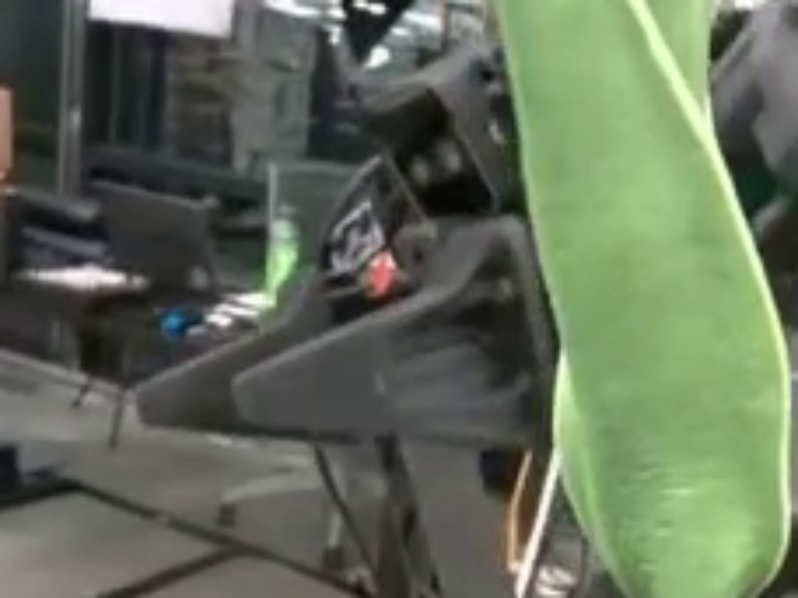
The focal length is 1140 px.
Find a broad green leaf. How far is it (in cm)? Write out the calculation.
Location: (628, 264)
Edges: (537, 244), (740, 212)
Apparent span = √((740 − 537)² + (244 − 212)²) = 206 px
Physical span ≈ 1.8 cm
Depth = focal length × physical span / apparent span = 1140 × 1.8 / 206 = 10.0 cm
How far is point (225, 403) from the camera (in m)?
0.306
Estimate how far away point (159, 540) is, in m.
3.008
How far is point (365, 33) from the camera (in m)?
3.433
